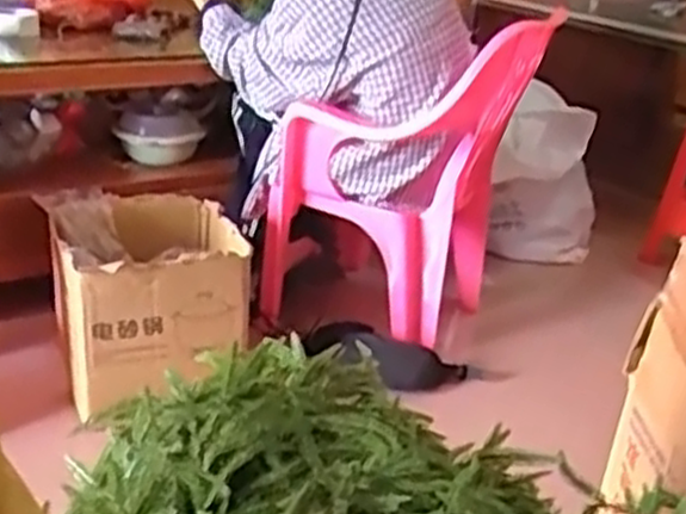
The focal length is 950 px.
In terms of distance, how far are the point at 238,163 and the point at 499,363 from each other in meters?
0.705

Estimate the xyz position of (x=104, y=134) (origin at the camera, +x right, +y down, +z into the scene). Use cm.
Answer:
(-51.4, -26.3, 206.2)

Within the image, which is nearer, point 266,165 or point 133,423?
point 133,423

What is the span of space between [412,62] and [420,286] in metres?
0.412

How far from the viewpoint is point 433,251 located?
1.793 metres

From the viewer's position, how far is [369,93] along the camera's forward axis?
171.3 centimetres

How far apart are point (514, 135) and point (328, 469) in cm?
172.9

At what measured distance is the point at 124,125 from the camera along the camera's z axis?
2.029m

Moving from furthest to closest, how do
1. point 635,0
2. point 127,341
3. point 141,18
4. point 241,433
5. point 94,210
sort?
1. point 635,0
2. point 141,18
3. point 94,210
4. point 127,341
5. point 241,433

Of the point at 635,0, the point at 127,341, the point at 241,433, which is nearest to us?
the point at 241,433

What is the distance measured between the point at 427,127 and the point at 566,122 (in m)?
0.748

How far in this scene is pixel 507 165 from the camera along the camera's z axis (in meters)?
2.301

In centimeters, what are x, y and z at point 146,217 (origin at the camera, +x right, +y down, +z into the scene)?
(-36.1, -7.1, 174.5)

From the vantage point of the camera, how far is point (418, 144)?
173.1 cm

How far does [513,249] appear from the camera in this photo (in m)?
2.417

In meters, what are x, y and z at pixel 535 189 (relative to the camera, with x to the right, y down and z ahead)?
(0.447, -0.157, 2.213)

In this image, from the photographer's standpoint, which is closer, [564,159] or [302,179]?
[302,179]

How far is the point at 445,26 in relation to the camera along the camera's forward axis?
170.2cm

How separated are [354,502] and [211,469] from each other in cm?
11.5

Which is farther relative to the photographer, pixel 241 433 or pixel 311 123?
pixel 311 123

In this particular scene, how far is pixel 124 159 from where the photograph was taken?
2033 mm

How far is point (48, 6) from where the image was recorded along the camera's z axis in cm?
195.8

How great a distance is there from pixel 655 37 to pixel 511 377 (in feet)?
3.846
